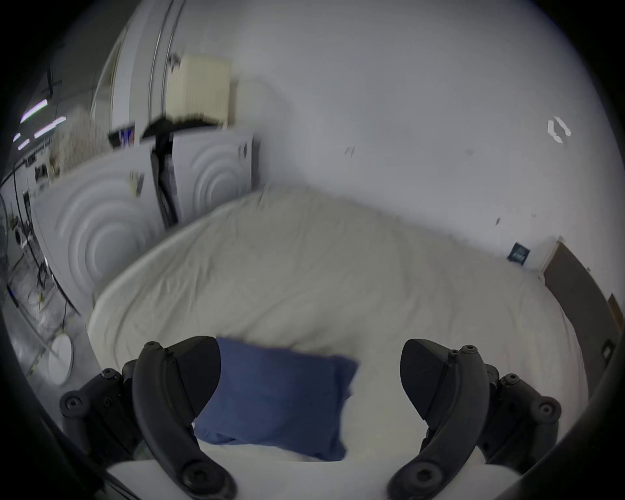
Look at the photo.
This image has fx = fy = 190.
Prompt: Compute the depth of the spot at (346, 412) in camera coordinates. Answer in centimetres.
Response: ~22.6 cm.

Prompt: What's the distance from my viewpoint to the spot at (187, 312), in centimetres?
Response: ~32.6 cm.

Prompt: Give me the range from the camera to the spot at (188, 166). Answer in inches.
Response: ~26.3 in.

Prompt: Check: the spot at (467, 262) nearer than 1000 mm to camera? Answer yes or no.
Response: Yes.

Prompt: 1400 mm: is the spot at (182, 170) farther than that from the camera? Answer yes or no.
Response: No.

